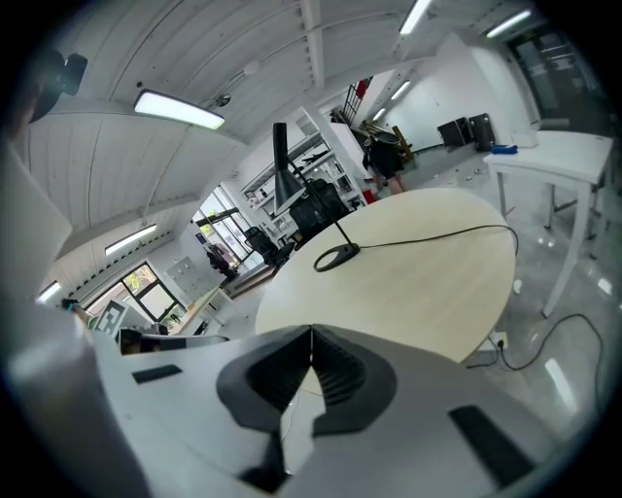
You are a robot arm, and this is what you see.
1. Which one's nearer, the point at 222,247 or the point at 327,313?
point at 327,313
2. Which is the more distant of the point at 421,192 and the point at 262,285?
point at 262,285
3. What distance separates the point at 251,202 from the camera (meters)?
2.7
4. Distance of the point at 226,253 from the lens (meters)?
4.9
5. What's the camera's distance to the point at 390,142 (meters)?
1.8
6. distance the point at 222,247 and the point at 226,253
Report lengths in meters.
0.3
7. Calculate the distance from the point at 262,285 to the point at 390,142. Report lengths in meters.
3.7
